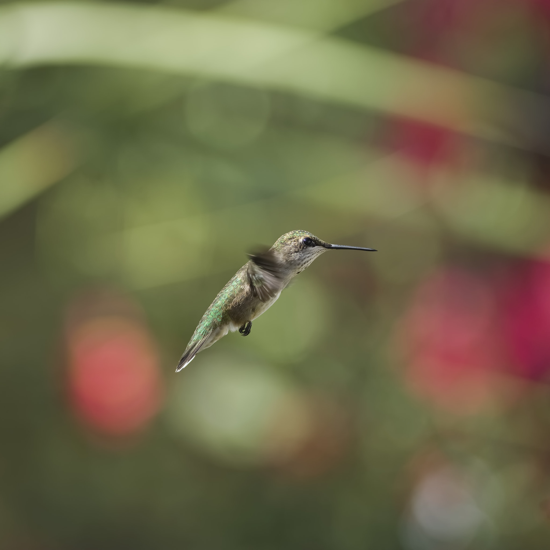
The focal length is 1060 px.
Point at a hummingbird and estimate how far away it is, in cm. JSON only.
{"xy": [256, 288], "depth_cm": 34.5}
